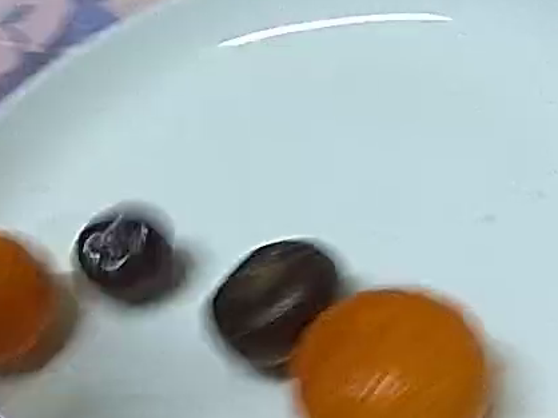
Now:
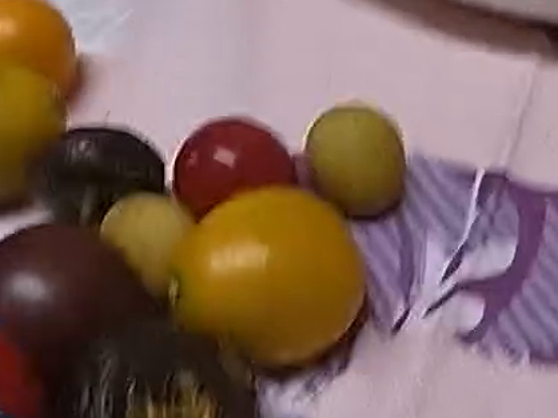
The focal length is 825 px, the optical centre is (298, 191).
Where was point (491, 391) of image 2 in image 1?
out of view
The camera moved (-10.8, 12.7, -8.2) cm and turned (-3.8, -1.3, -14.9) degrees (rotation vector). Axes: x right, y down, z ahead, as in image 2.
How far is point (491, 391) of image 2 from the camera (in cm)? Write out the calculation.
In image 1: out of view, so can't triangulate
Estimated depth ≈ 16.9 cm
